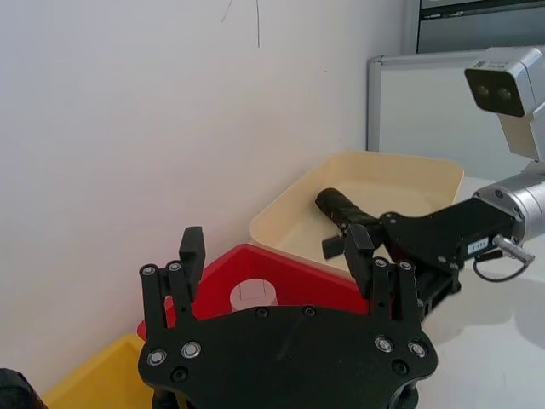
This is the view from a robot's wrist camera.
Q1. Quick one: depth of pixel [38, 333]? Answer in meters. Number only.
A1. 0.348

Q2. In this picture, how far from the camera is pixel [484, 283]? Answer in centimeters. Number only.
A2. 44.0

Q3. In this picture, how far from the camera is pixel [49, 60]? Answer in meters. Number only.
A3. 0.307

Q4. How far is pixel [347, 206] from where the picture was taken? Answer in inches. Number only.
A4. 22.2

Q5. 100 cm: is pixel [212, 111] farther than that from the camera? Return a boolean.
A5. false

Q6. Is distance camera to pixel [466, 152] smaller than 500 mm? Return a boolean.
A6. false

